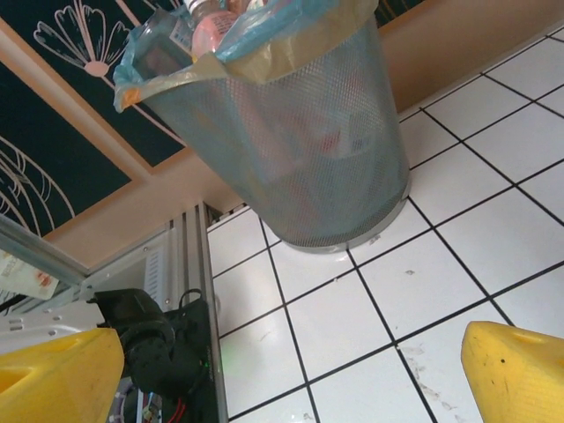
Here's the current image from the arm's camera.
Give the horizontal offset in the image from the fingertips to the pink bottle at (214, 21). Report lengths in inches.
Left by 2.6 inches
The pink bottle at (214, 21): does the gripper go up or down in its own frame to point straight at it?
Up
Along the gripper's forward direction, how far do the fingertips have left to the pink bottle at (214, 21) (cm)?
30.4 centimeters
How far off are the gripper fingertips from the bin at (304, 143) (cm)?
23.9 centimeters
